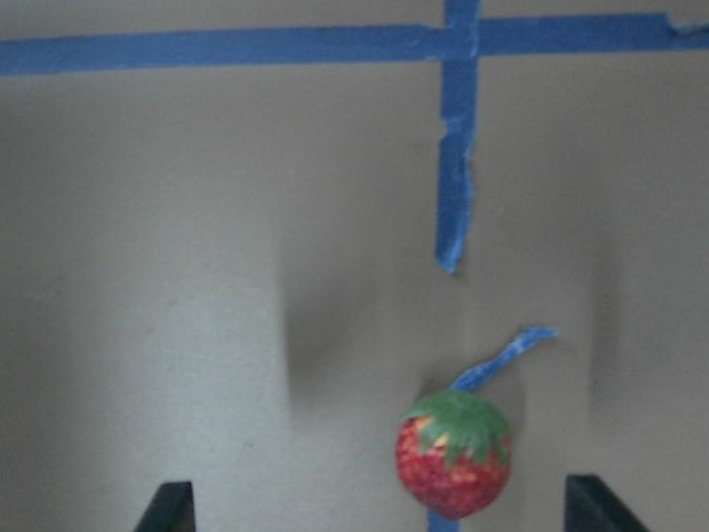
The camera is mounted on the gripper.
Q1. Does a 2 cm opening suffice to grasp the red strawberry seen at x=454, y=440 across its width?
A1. nope

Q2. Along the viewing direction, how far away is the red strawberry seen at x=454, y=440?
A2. The red strawberry seen at x=454, y=440 sits about 15.4 cm away.

